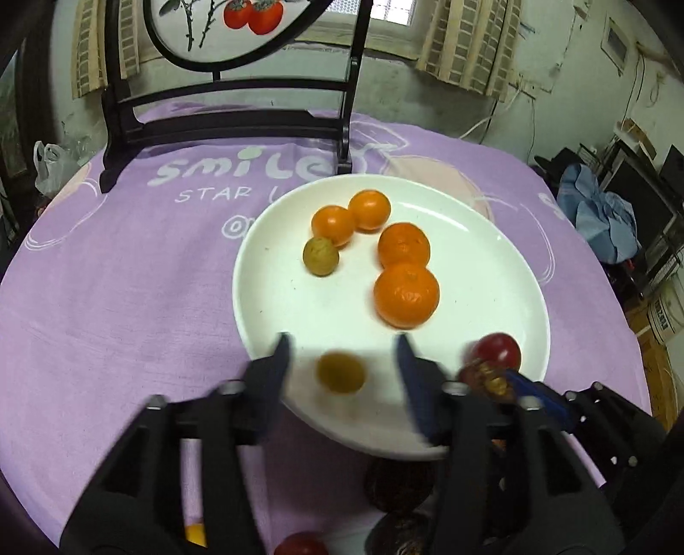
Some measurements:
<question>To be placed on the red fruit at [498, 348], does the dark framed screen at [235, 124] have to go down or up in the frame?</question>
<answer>down</answer>
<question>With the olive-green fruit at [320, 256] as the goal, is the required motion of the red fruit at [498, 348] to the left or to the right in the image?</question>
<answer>left</answer>
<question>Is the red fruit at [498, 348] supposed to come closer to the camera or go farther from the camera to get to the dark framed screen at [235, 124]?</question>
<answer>farther</answer>
